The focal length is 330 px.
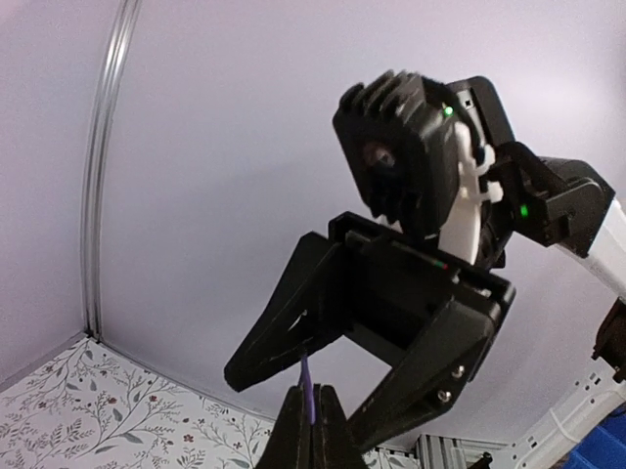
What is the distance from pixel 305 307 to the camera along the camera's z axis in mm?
151

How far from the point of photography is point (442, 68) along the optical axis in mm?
422

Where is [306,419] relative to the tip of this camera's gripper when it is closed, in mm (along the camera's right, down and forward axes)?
(-1, -4, -18)

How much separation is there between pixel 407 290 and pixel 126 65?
622 millimetres

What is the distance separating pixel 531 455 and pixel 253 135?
0.577m

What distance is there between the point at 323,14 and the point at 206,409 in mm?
676

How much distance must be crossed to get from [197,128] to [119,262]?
308mm

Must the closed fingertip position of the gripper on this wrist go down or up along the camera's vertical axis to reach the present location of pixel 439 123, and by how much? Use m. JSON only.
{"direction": "up", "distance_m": 0.082}

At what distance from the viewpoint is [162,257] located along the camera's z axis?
56.0 centimetres

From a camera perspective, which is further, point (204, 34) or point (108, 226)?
point (108, 226)

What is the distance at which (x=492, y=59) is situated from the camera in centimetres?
40.3

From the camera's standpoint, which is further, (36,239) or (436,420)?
(436,420)

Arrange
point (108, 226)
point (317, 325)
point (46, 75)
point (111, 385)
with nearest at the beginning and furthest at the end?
point (317, 325)
point (46, 75)
point (111, 385)
point (108, 226)

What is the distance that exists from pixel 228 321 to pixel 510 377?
1.715 feet

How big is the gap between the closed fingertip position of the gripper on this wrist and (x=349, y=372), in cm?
48.6

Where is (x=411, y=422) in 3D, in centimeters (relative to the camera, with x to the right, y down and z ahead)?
(3.9, 7.5, 11.1)

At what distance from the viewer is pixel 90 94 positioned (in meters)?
0.480

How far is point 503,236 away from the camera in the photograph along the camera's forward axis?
0.636ft

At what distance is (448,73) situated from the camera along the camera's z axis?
42.1 cm

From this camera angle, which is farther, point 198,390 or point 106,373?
point 198,390

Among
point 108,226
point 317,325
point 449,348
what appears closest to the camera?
point 449,348

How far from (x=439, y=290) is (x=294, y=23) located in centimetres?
46.9

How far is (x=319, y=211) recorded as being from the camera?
19.45 inches

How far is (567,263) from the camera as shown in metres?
0.435

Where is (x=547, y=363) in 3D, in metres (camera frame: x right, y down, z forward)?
(0.437, 0.247, 0.474)

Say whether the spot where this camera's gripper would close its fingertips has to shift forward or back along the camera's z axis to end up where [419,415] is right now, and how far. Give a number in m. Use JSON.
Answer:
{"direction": "forward", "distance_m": 0.018}

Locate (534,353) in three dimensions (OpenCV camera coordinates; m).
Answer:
(0.400, 0.220, 0.474)
